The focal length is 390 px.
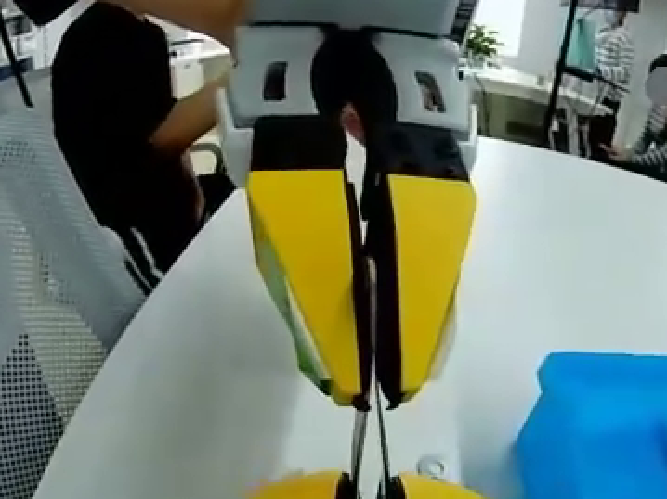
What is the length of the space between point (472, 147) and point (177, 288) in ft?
0.718

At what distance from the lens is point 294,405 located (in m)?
0.178

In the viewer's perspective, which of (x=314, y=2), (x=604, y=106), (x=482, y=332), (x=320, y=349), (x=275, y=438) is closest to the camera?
(x=320, y=349)

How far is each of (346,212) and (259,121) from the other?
0.037m

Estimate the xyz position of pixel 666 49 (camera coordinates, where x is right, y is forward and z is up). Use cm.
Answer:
(355.2, 274.6, 244.7)

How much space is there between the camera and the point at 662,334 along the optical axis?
215 mm

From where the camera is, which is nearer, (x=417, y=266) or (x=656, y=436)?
(x=417, y=266)

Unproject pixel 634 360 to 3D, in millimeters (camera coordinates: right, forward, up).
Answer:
(133, 130, -46)

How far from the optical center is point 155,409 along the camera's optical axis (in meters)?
0.171

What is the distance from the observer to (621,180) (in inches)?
20.51

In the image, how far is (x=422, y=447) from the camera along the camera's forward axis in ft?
0.514

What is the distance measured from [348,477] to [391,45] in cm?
14.4

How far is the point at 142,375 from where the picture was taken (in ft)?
0.621

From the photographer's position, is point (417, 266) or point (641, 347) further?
point (641, 347)

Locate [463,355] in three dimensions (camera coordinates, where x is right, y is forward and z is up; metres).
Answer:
(0.073, 0.206, -0.059)

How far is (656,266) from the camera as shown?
300 millimetres

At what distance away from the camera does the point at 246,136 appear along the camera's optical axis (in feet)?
0.321

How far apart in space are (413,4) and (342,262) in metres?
0.106

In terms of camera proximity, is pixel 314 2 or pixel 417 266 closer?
pixel 417 266

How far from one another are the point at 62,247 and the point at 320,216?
209mm

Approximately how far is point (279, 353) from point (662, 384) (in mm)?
203

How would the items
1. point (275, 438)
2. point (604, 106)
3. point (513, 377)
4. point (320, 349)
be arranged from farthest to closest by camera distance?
point (604, 106)
point (513, 377)
point (275, 438)
point (320, 349)

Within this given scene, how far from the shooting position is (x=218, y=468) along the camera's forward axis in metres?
0.146
